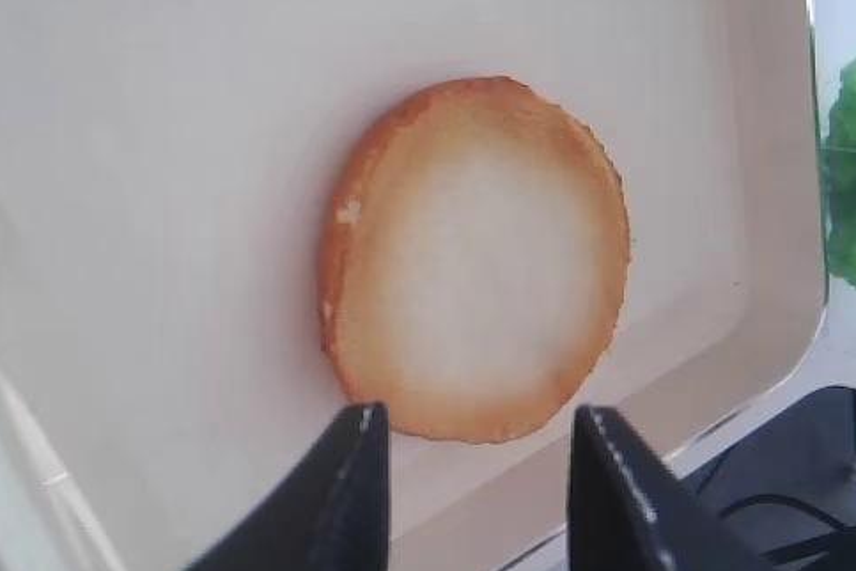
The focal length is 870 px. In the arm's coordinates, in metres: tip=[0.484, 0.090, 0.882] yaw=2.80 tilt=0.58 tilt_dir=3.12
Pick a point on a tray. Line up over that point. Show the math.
Tray: at (162, 41)
Spot straight below the gripper: (247, 287)
Offset right in the picture ≈ -0.016 m
Offset up in the picture ≈ 0.056 m
Picture right, in the arm's axes = (cos(yaw), sin(yaw)) = (cos(2.80), sin(2.80)) = (-0.942, 0.335)
Picture up, in the arm's axes = (-sin(yaw), cos(yaw)) = (-0.335, -0.942)
Move = offset right * picture right + offset up * picture up = -0.016 * (-0.942, 0.335) + 0.056 * (-0.335, -0.942) = (-0.004, -0.058) m
New position = tip + move = (0.484, 0.090) + (-0.004, -0.058) = (0.480, 0.032) m
Length of the move = sqrt((-0.004)^2 + (-0.058)^2) = 0.058 m
Already lined up (within 0.02 m)? 0.058 >= 0.02, so no
